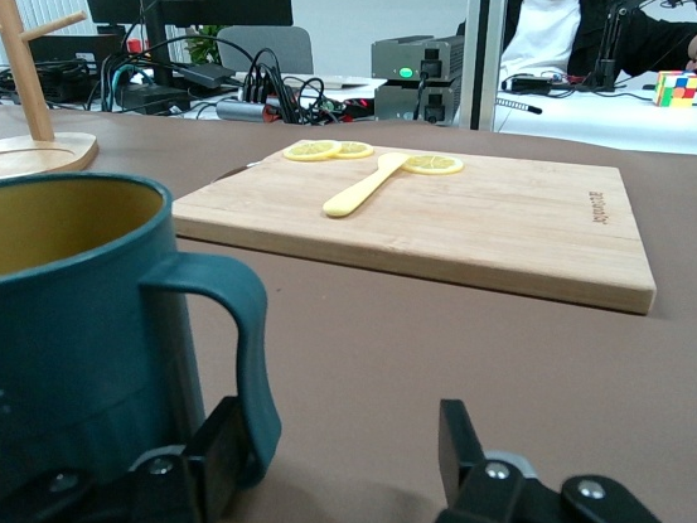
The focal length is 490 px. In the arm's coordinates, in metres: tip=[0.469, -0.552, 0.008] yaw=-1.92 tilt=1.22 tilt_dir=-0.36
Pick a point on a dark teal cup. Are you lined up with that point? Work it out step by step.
Dark teal cup: pixel (82, 378)
Where the gripper would land if lowered vertically: (344, 472)
Error right in the picture ≈ -0.055 m
Error up in the picture ≈ -0.036 m, ignoring height (the point only appears above the landing spot because of the viewpoint)
Picture right, in the arm's axes = (cos(yaw), sin(yaw)) = (cos(-1.92), sin(-1.92)) = (-0.342, -0.940)
Picture up, in the arm's axes = (-sin(yaw), cos(yaw)) = (0.940, -0.342)
Move = error right × picture right + error up × picture up = -0.055 × (-0.342, -0.940) + (-0.036) × (0.940, -0.342) = (-0.015, 0.064) m
New position = tip + move = (0.469, -0.552) + (-0.015, 0.064) = (0.454, -0.488) m
Distance to move = √((-0.015)² + 0.064²) = 0.066 m
Lined up (within 0.02 m)? 0.066 ≥ 0.02, so no
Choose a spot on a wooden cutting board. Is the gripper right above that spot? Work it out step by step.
Wooden cutting board: pixel (538, 228)
Where the gripper would land if lowered vertically: (344, 472)
Error right in the picture ≈ 0.122 m
Error up in the picture ≈ 0.180 m
Picture right, in the arm's axes = (cos(yaw), sin(yaw)) = (cos(-1.92), sin(-1.92)) = (-0.342, -0.940)
Picture up, in the arm's axes = (-sin(yaw), cos(yaw)) = (0.940, -0.342)
Move = error right × picture right + error up × picture up = 0.122 × (-0.342, -0.940) + 0.180 × (0.940, -0.342) = (0.127, -0.176) m
New position = tip + move = (0.469, -0.552) + (0.127, -0.176) = (0.596, -0.728) m
Distance to move = √(0.127² + (-0.176)²) = 0.217 m
Lined up (within 0.02 m)? 0.217 ≥ 0.02, so no
